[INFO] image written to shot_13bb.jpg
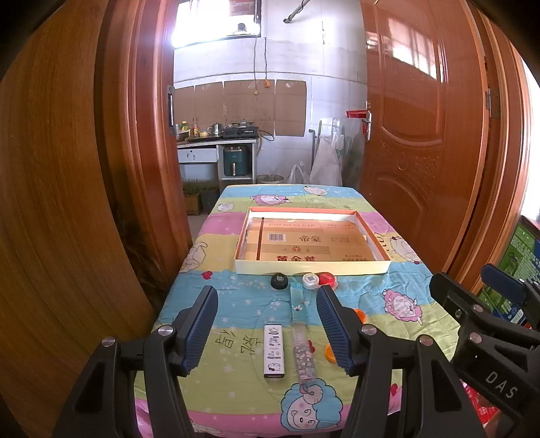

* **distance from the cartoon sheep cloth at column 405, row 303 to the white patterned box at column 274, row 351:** 24.6 centimetres
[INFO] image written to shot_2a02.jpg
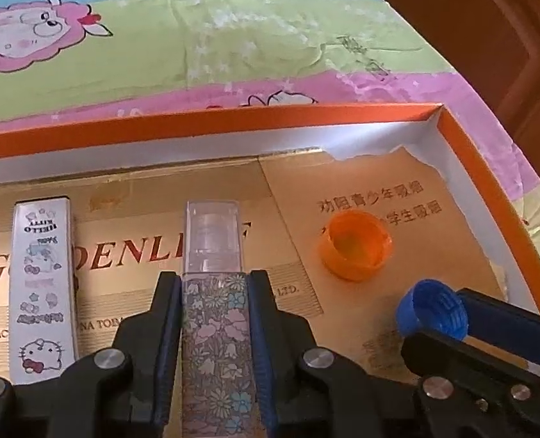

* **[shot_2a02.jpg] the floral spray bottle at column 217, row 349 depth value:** 10.8 centimetres
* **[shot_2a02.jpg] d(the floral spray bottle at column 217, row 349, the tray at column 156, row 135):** 9.6 centimetres
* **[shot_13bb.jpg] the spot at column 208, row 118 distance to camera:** 198.0 centimetres
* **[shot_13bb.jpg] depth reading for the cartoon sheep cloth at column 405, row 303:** 29.7 centimetres
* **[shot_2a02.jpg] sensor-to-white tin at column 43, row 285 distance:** 12.0 centimetres
